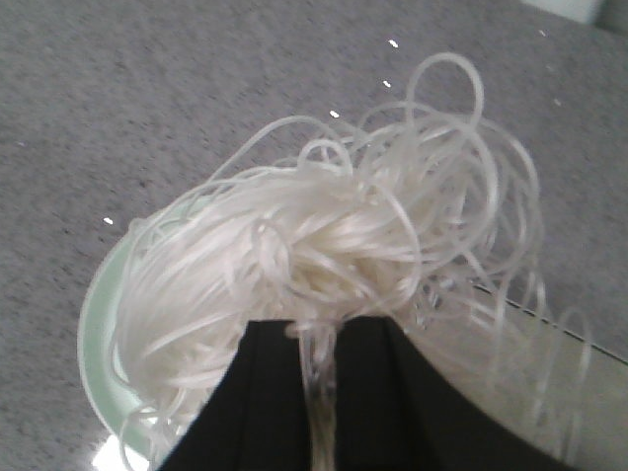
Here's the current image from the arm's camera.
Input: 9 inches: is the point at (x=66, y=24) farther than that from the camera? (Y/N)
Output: Y.
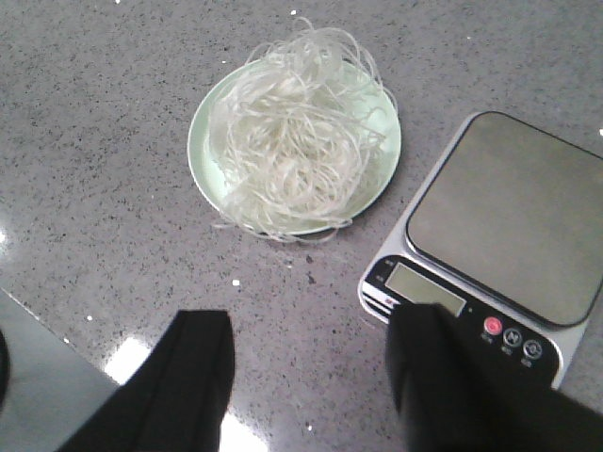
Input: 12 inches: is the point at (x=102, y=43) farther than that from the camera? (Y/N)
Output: Y.
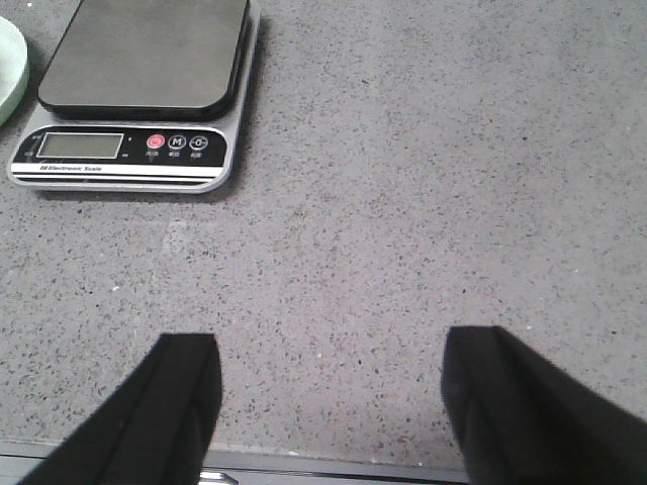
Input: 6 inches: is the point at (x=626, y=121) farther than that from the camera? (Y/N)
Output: Y.
